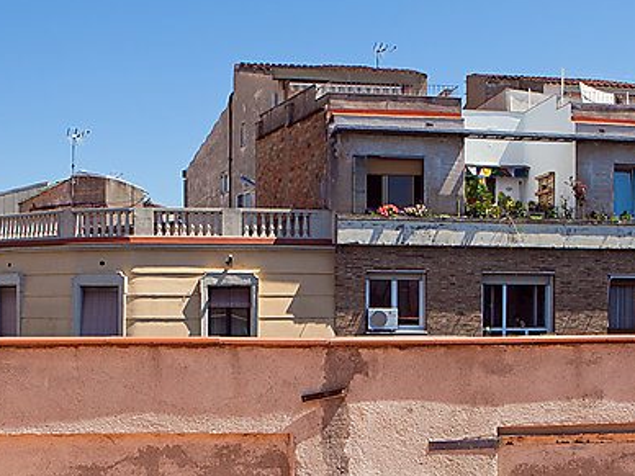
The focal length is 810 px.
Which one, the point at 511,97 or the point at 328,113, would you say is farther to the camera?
the point at 511,97

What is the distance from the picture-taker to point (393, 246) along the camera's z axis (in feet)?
71.9

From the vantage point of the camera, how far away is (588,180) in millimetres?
24258

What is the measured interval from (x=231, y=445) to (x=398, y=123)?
741 inches

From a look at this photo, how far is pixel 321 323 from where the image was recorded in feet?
71.5

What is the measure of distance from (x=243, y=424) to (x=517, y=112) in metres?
25.2

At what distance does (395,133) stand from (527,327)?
661 centimetres

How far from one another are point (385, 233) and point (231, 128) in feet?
52.7

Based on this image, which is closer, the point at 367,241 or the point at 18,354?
the point at 18,354

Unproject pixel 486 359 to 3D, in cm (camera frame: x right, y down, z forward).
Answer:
(112, 80, 526)

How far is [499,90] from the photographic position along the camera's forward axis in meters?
35.6

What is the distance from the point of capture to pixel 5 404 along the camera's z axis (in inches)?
195

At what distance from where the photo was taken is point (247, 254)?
21.8 m

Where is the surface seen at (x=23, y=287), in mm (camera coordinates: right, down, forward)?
(-8337, 1415, 23129)

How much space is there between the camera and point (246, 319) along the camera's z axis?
21.7m

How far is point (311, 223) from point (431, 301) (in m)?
3.90

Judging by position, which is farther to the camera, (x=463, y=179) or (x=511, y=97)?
(x=511, y=97)

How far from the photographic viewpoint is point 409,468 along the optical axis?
5101 mm

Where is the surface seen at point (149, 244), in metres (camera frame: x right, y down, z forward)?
(-4.39, 0.19, 21.41)

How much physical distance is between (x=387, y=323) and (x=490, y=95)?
57.2ft

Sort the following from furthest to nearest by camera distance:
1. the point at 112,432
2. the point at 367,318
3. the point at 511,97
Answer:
the point at 511,97, the point at 367,318, the point at 112,432

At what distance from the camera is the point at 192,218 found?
22042mm

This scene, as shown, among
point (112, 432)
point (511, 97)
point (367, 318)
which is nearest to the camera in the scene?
point (112, 432)
